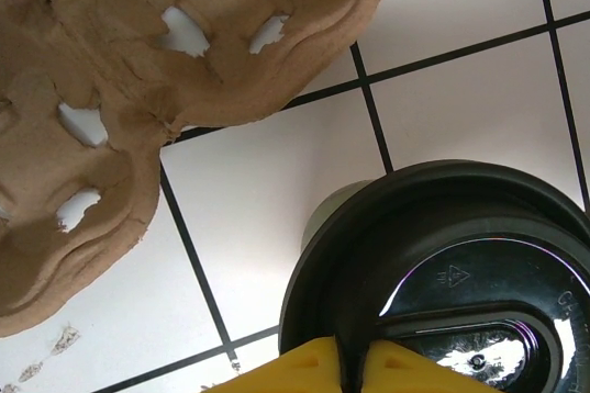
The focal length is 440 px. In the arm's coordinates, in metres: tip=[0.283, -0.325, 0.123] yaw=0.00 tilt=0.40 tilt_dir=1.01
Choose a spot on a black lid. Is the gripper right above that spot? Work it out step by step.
Black lid: pixel (469, 300)
Where the gripper would land: (297, 245)
Gap right in the image ≈ 0.025 m
Gap up in the image ≈ 0.013 m (as if seen from straight overhead; perspective puts the point's pixel below the landing spot)
Image right, in the arm's axes = (cos(yaw), sin(yaw)) = (cos(0.00), sin(0.00)) = (1.000, 0.000)
Image up, in the arm's axes = (-sin(yaw), cos(yaw)) = (0.000, 1.000)
Move = gap right * image right + gap up * image up = 0.025 * (1.000, 0.000) + 0.013 * (0.000, 1.000) = (0.025, 0.013) m
Target = tip + move = (0.283, -0.325) + (0.025, 0.013) = (0.308, -0.312) m
Distance to move = sqrt(0.025^2 + 0.013^2) = 0.028 m
Lined up (within 0.02 m)? 0.028 >= 0.02, so no
